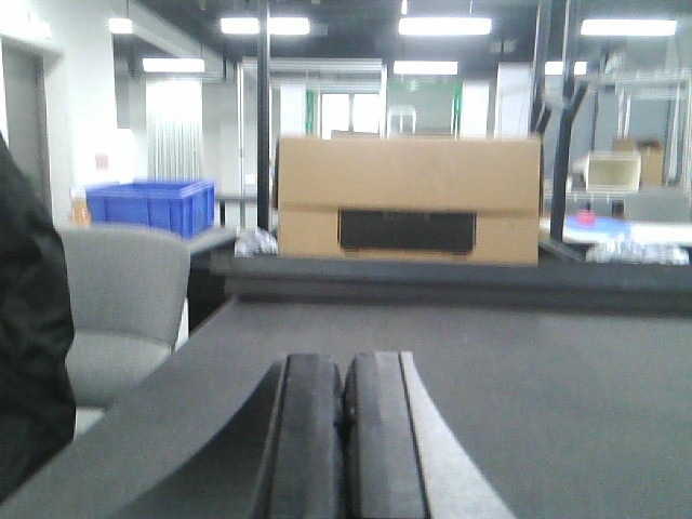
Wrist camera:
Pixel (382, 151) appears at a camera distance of 93.3 cm.
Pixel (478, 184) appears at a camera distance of 93.8 cm.
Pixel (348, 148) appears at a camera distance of 93.4 cm.
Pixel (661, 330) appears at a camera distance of 76.4 cm.
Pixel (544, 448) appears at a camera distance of 46.8 cm.
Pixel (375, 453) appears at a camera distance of 7.9 cm.
